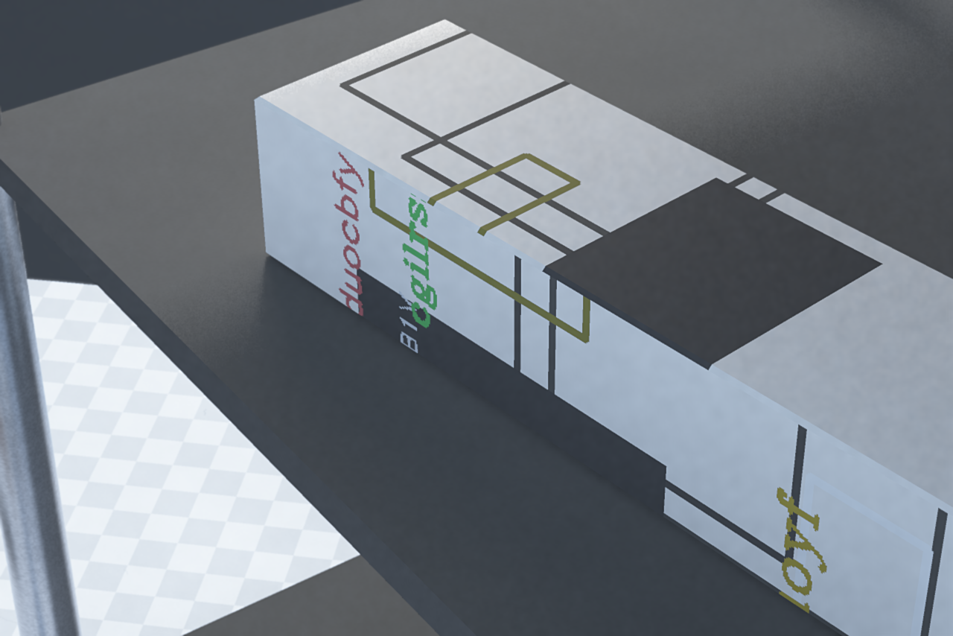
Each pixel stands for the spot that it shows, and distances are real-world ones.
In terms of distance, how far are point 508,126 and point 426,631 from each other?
0.778 feet

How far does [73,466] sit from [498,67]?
305 mm

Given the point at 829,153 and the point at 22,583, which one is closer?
the point at 829,153

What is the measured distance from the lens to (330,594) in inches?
24.26

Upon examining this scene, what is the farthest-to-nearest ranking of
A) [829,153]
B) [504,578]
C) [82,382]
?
[82,382] > [829,153] > [504,578]

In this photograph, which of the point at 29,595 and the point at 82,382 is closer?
the point at 29,595

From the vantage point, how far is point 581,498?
0.371 meters

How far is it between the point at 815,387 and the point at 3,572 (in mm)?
367

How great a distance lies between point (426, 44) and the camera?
16.99 inches

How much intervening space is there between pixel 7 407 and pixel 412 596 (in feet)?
0.628

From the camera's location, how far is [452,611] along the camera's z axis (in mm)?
348

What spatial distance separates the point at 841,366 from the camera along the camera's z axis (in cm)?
34.0

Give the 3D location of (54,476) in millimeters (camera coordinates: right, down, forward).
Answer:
(-108, 40, 539)

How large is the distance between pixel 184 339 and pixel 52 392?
0.313 metres

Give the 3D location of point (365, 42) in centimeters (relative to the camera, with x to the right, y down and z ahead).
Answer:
(-2.7, -6.7, 51.2)

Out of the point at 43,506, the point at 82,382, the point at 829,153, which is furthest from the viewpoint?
the point at 82,382

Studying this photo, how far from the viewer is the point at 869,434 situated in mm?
325

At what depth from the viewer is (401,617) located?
1.995 ft

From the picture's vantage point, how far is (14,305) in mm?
504

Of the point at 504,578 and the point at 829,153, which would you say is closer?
the point at 504,578

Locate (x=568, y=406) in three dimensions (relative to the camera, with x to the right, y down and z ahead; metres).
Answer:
(0.016, 0.016, 0.375)

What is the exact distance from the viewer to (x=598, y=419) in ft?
1.211

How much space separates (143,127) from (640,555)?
0.589 feet
